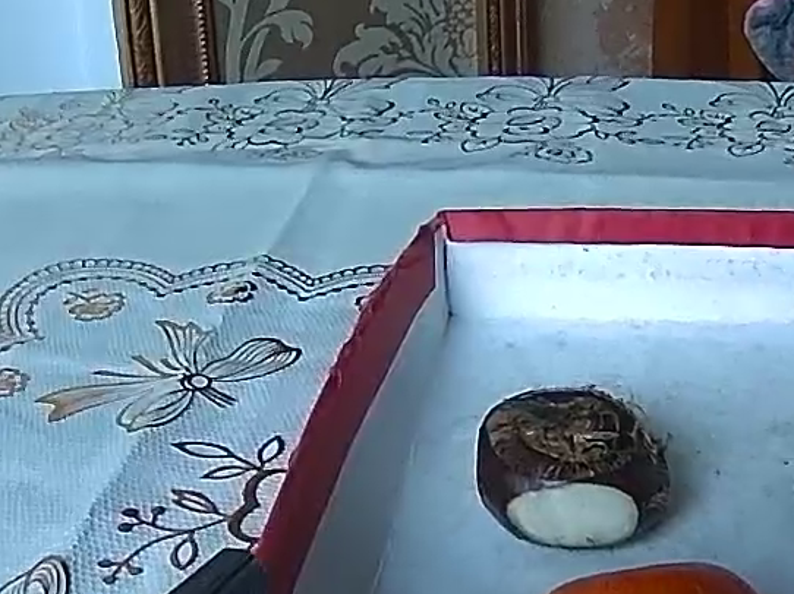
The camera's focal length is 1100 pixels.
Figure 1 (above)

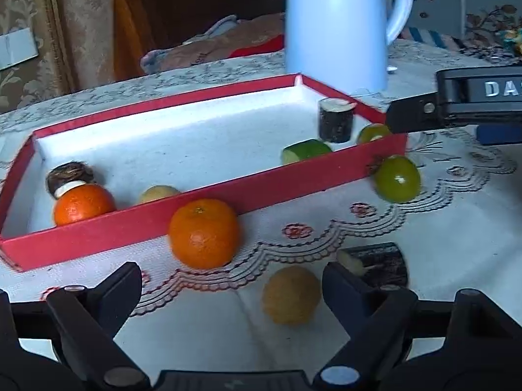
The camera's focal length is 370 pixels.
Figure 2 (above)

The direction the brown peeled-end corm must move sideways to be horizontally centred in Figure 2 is right.
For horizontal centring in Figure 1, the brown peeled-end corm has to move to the left.
